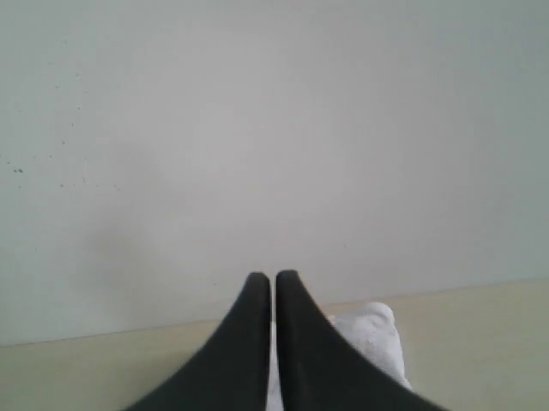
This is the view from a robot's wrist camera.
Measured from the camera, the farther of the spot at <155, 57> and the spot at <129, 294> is the spot at <129, 294>.
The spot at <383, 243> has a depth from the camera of six hundred thirty-seven millimetres.
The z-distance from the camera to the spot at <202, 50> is five hundred fifty millimetres.
